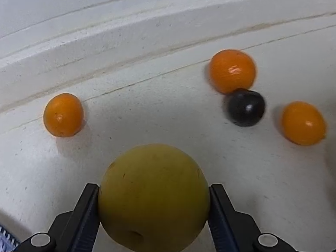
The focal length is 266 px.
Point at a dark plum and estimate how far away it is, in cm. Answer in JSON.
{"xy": [244, 107], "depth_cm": 18.3}
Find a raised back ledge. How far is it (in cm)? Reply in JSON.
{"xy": [113, 36], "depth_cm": 22.4}
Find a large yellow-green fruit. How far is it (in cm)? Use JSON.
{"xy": [155, 201], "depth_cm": 9.6}
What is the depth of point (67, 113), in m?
0.183
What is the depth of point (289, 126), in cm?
17.5
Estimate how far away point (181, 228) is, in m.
0.098
